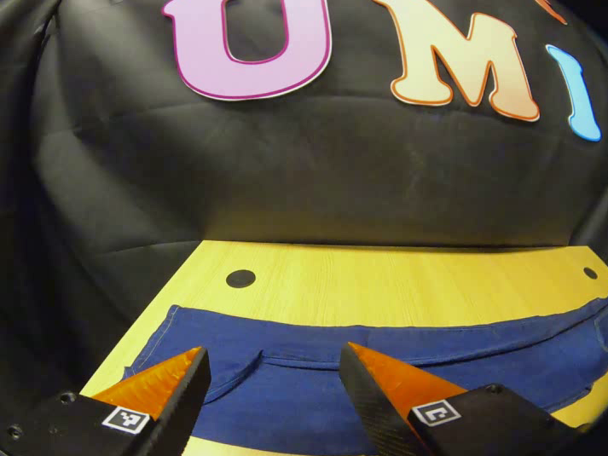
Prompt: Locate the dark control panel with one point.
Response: I don't see a dark control panel.

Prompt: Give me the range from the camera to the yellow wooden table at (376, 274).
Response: The picture puts the yellow wooden table at (376, 274) at a depth of 18.9 inches.

